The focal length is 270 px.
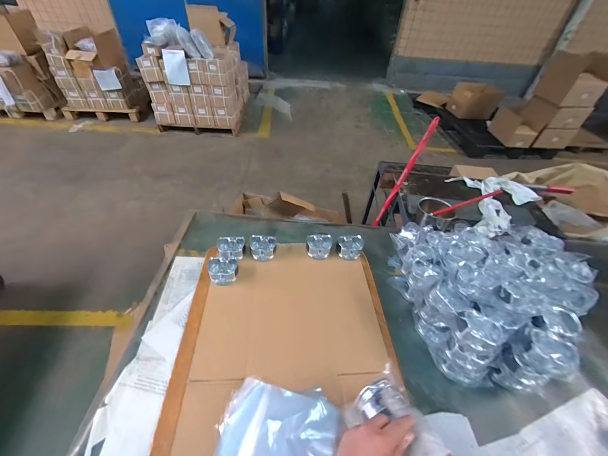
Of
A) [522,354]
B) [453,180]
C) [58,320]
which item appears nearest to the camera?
[522,354]

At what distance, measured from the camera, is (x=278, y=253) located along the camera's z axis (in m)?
0.86

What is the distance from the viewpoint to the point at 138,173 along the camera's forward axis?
2223 mm

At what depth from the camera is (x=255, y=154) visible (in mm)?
2636

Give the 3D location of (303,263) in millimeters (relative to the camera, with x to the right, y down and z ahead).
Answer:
(-1, 110, 835)

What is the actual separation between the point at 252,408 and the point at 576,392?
0.71 meters

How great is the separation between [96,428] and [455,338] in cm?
73.7

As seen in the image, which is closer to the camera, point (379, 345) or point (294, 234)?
point (379, 345)

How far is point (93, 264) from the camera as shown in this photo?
1643mm

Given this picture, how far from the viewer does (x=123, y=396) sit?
55.0 cm

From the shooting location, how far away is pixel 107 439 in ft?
1.64

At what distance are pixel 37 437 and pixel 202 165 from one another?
196.9cm

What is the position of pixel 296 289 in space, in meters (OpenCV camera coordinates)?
(-0.022, 0.171, 0.750)

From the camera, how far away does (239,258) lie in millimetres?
822

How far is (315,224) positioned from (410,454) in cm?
65.9

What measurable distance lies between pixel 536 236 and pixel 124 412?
1104 millimetres

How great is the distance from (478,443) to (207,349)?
594 mm

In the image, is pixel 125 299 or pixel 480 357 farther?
pixel 125 299

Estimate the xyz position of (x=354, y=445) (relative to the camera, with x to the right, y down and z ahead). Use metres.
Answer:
(0.067, 0.288, 0.356)

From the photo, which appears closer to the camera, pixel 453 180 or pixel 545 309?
pixel 545 309

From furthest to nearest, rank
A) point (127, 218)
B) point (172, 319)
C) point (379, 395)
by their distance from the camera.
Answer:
point (127, 218), point (172, 319), point (379, 395)

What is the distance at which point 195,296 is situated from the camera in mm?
722

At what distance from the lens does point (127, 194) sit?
1.98 m
